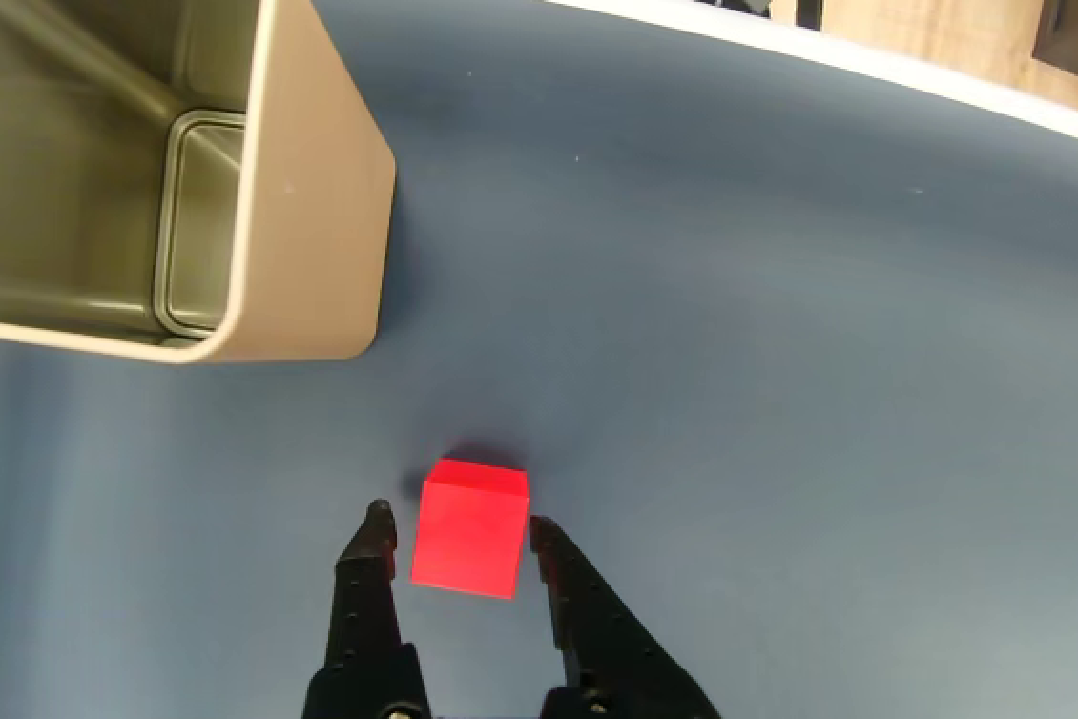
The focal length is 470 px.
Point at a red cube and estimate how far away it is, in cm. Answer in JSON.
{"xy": [476, 504], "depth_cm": 13.5}
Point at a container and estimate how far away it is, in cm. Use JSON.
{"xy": [149, 161], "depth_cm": 13.9}
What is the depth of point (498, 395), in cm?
16.1
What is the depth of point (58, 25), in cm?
10.1
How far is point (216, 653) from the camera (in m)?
0.171
